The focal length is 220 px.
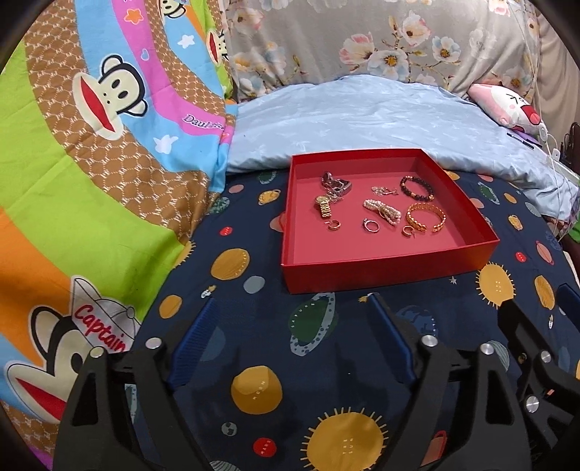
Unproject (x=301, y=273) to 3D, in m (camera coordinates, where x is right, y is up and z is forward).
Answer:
(0.010, -0.035, 0.200)

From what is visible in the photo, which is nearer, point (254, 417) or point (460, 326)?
point (254, 417)

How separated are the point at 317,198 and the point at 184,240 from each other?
0.707ft

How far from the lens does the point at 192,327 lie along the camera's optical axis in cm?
8.0

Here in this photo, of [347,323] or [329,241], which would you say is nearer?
[347,323]

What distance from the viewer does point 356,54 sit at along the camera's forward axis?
2.544ft

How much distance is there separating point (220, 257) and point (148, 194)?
16.8 centimetres

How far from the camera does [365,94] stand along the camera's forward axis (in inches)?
29.61

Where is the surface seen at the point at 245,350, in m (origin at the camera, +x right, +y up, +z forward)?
(-0.042, -0.109, 0.189)

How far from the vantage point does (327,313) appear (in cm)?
20.5

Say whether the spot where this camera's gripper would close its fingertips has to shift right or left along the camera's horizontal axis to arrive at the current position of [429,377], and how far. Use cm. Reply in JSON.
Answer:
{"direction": "right", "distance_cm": 4.4}

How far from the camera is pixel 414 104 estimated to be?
0.62 m

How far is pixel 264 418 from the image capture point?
13.9cm

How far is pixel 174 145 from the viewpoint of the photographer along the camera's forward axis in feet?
1.29

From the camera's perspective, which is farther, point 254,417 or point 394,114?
point 394,114

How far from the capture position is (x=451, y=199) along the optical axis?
10.11 inches

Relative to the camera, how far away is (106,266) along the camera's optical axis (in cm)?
19.4

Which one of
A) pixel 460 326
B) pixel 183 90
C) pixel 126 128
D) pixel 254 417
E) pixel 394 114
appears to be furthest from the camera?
pixel 394 114

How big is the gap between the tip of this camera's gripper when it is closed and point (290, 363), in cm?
9.1

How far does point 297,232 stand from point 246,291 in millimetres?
102

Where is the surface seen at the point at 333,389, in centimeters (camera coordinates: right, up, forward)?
(3.6, -12.9, 15.2)

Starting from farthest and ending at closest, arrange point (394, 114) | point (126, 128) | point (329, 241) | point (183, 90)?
point (394, 114)
point (183, 90)
point (126, 128)
point (329, 241)

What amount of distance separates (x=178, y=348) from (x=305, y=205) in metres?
0.29

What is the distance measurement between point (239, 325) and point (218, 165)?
0.32 metres

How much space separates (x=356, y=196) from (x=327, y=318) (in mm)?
202

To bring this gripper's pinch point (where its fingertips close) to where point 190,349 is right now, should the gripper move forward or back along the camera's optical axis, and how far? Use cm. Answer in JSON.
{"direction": "back", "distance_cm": 5.6}

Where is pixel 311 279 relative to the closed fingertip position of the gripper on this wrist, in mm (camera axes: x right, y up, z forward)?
(21, -7, 76)
